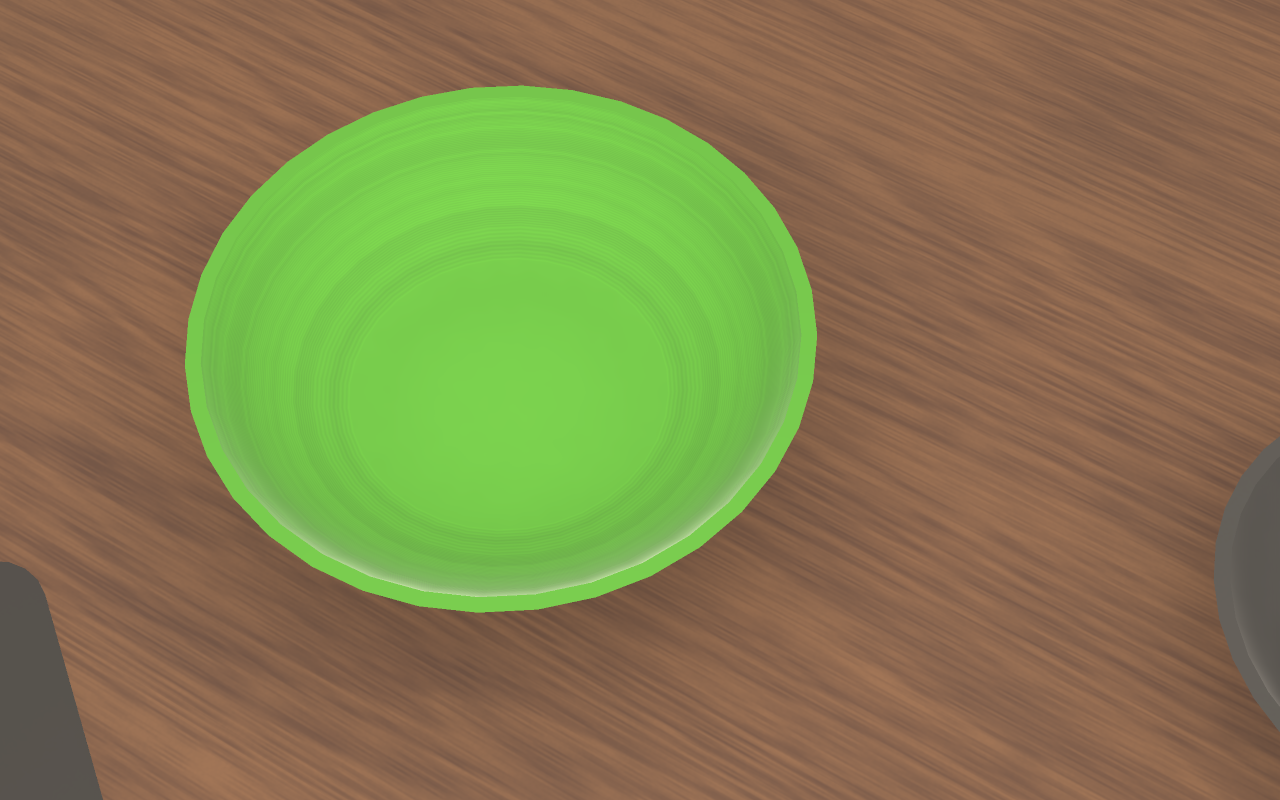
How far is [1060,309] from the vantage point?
0.41 meters

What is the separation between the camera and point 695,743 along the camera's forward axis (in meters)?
0.36

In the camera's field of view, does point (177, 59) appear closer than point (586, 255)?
No

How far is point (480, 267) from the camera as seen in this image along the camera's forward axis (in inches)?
16.34

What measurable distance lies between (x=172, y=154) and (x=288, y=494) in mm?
102

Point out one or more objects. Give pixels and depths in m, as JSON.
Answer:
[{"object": "bowl", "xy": [500, 349], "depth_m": 0.404}]

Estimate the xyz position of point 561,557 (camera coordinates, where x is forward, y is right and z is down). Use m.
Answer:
(0.374, -0.015, 0.030)

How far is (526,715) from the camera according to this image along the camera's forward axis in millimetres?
367

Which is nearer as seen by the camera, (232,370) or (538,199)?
(232,370)

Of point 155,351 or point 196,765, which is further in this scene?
point 155,351

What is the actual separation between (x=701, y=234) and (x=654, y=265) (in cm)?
1.2

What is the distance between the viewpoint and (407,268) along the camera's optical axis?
1.355 ft

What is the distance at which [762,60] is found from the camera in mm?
450

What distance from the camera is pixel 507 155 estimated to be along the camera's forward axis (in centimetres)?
41.6

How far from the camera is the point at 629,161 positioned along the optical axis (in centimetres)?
41.1

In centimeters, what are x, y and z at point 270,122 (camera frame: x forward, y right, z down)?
(44.1, -8.2, -6.1)

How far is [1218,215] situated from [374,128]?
0.590 ft

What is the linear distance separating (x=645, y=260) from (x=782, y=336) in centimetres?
4.1
